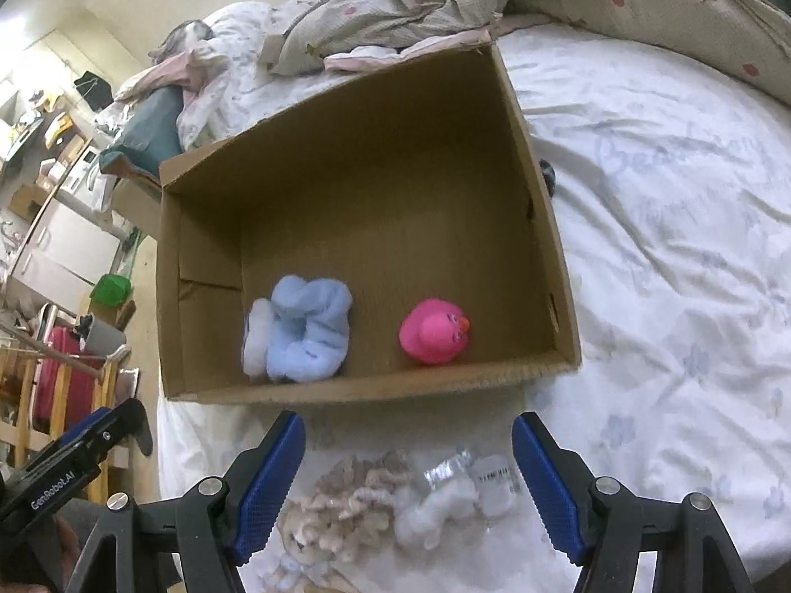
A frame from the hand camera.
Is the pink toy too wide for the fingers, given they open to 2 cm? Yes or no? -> Yes.
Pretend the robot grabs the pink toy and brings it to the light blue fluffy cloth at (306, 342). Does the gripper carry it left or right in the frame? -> Left.
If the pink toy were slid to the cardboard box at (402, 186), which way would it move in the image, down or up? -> Up.
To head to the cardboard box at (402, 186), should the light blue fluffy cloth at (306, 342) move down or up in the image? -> Up.
